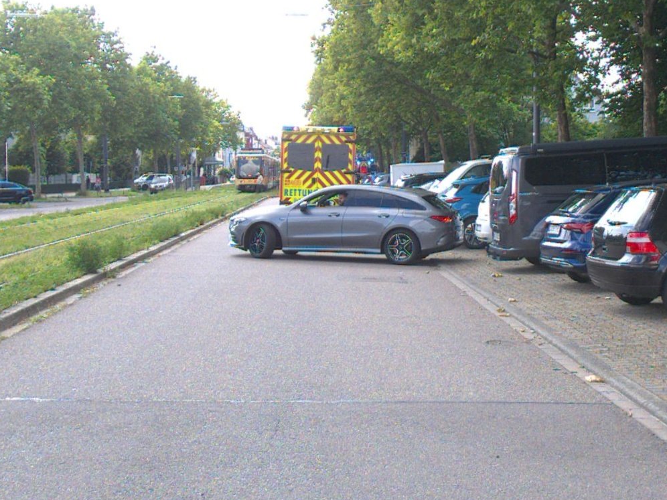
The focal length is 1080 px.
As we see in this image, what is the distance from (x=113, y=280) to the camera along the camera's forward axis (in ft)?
52.3

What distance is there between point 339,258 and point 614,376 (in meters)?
12.9

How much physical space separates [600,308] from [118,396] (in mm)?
6684

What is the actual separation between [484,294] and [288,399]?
7.62 metres

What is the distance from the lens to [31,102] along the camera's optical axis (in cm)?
6082

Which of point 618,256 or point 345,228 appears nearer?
point 618,256

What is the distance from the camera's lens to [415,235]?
20.3 meters

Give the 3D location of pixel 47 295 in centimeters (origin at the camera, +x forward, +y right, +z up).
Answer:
(1319, -339, -51)

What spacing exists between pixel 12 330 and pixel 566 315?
593 centimetres

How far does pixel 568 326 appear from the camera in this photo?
11144 millimetres

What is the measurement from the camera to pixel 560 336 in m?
10.7

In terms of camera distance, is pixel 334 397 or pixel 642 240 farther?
pixel 642 240

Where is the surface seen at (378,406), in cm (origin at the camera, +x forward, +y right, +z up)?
(743, 31, -102)

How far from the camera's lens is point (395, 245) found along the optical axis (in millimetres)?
20453

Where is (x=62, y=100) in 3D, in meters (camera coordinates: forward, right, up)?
(74.30, -18.38, 9.70)

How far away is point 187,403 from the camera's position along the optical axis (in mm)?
7522

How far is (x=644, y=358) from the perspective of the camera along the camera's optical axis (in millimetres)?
9209

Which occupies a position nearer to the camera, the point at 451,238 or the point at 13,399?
the point at 13,399

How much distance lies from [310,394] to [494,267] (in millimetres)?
11543

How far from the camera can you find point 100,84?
7903cm

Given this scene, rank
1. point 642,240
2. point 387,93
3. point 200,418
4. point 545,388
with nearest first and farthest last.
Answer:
point 200,418 → point 545,388 → point 642,240 → point 387,93

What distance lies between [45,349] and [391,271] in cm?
961

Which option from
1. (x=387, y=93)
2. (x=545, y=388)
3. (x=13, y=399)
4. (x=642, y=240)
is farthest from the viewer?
(x=387, y=93)
